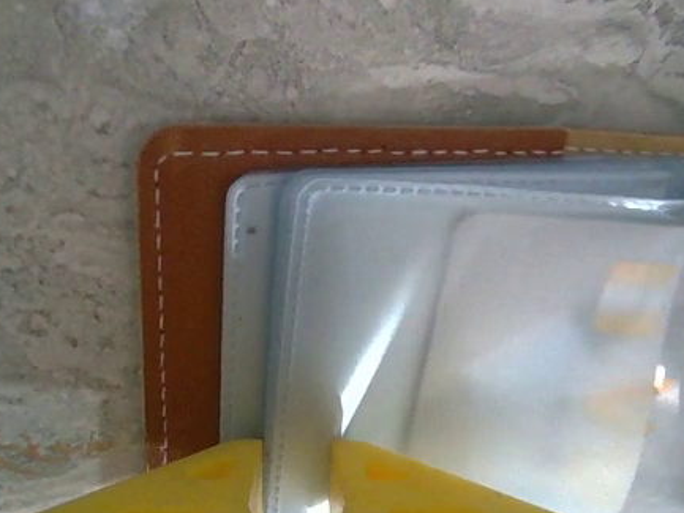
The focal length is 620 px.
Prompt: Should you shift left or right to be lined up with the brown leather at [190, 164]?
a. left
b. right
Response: a

